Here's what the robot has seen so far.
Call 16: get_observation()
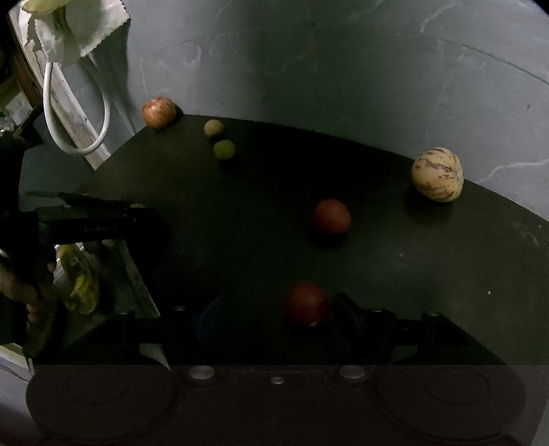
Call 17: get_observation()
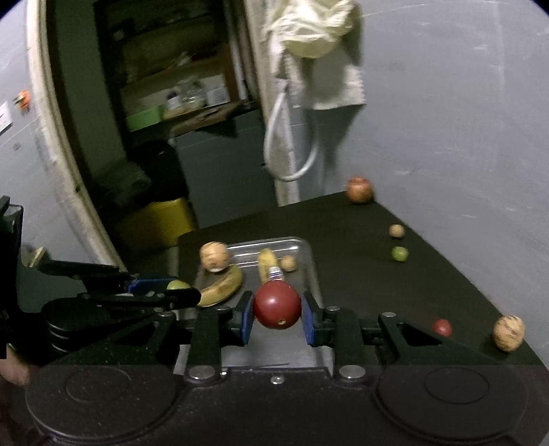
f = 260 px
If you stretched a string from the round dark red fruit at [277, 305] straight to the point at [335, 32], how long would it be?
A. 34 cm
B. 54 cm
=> B.
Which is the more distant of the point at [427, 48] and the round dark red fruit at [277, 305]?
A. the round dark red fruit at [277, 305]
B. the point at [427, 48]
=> B.
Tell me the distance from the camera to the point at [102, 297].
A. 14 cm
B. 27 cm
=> A.
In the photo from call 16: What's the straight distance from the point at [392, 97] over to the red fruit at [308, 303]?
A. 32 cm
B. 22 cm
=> B.
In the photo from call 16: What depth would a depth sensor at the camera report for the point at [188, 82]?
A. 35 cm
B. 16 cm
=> A.
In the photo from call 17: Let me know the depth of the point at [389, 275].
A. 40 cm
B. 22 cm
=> A.
